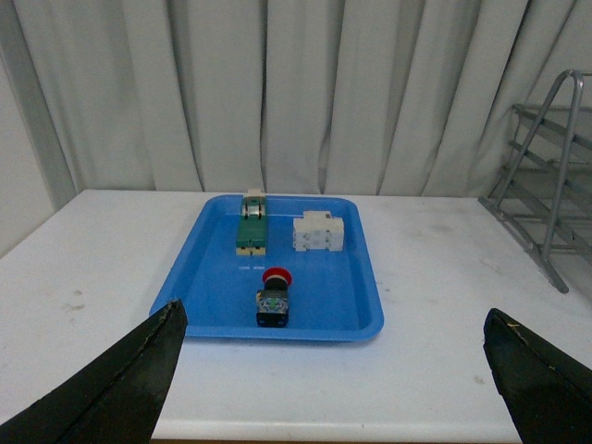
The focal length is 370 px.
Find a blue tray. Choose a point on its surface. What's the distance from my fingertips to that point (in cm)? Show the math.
Where the fingertips would meet: pixel (328, 305), depth ≈ 10.2 cm
Blue tray: pixel (216, 282), depth ≈ 50.8 cm
Forward = object depth − fingertip depth = 50.8 − 10.2 = 40.6 cm
Right of the fingertips ≈ -11.7 cm
Down from the fingertips ≈ 5.4 cm
Distance = √(forward² + right² + down²) = √(40.6² + (-11.7)² + 5.4²) = 42.6 cm
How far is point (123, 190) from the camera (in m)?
0.722
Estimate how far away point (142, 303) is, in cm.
47.0
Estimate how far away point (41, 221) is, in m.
0.648
